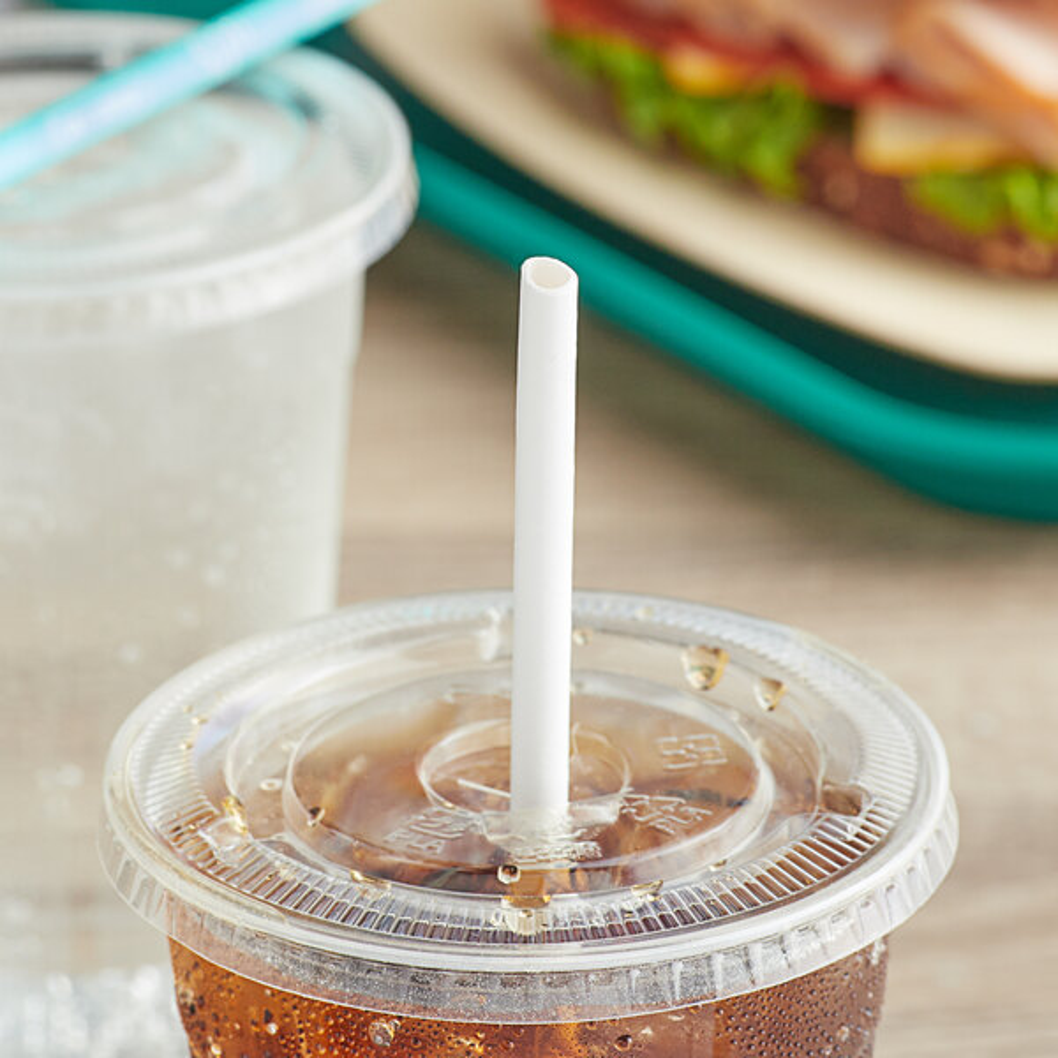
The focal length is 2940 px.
Measured across, the white paper straw at (543, 538) comes to 0.6 centimetres.
The estimated length of the flat plastic lid at (434, 861) is 9.8 centimetres.
